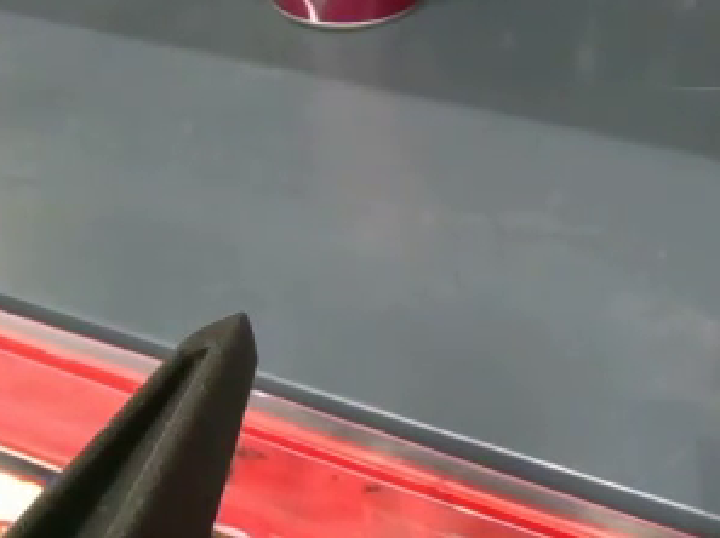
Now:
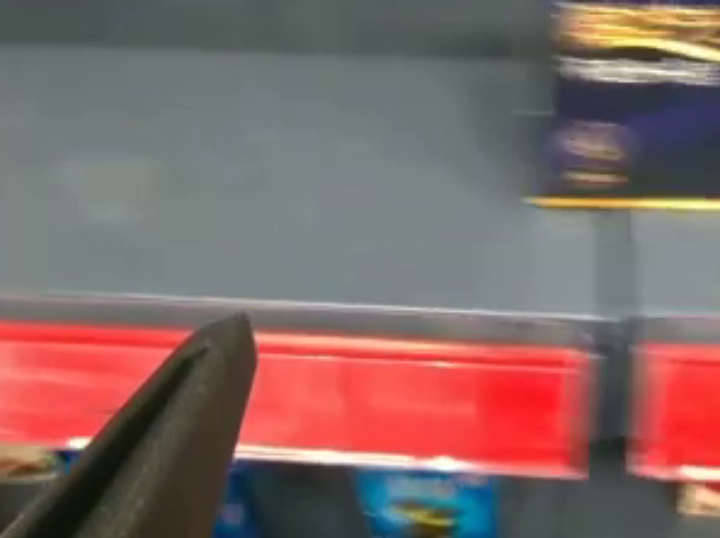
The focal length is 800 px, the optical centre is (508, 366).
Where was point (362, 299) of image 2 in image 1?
out of view
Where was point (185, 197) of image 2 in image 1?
out of view
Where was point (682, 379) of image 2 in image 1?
out of view
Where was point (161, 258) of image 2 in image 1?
out of view
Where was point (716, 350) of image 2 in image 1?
out of view
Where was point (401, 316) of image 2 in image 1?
out of view
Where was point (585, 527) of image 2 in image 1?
out of view
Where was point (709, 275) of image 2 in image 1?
out of view
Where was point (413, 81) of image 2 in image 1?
out of view
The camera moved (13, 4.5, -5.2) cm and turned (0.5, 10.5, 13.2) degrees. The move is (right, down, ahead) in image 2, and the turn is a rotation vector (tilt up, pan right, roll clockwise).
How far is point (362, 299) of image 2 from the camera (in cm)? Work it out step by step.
Same point in image 1: out of view, so can't triangulate
Estimated depth: about 22.7 cm
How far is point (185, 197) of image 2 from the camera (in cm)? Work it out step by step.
Same point in image 1: out of view, so can't triangulate
Estimated depth: about 25.7 cm
